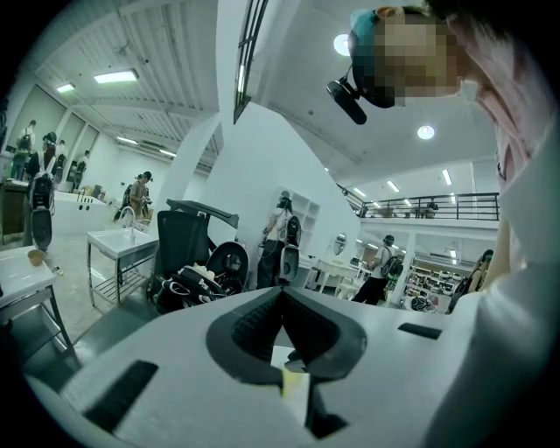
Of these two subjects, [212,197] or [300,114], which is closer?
[212,197]

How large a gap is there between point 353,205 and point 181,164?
5961 millimetres

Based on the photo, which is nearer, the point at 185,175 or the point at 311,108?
the point at 185,175

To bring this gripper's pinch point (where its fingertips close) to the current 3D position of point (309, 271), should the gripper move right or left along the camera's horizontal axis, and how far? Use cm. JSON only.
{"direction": "right", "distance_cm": 53.1}

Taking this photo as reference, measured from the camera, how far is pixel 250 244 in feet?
7.862

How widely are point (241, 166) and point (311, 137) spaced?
4.659 meters

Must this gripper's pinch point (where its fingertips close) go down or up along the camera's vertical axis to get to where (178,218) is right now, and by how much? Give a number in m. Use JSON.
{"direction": "up", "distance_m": 0.081}

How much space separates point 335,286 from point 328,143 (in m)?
5.574

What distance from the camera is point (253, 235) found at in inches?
94.83

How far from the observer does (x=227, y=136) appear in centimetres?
221.7

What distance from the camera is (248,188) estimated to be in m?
2.388

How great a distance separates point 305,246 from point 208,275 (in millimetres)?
2300

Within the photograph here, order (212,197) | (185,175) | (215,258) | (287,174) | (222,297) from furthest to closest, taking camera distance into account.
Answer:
(287,174) > (212,197) > (185,175) > (215,258) > (222,297)

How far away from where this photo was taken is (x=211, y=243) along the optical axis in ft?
3.376

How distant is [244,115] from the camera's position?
7.672 ft

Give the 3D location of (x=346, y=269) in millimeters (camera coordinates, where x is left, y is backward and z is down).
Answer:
(-1531, -2699, 1072)

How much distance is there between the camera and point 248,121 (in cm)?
236.7

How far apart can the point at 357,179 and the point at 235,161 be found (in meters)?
5.773

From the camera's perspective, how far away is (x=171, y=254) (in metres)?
0.607

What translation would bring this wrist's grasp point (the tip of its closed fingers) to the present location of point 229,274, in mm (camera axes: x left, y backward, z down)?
(358, -754, 312)

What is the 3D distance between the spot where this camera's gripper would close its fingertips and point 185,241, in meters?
0.900

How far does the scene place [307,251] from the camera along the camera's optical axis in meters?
2.729

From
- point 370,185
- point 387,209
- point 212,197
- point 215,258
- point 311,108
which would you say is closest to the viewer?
point 215,258

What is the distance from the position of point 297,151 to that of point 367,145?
162.33 inches

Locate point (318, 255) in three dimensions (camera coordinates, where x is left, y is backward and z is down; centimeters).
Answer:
(-87.7, -286.5, 75.3)

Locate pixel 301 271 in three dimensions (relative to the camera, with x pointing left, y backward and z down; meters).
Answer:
(-0.429, -2.443, 0.950)

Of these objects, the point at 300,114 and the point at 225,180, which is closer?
the point at 225,180
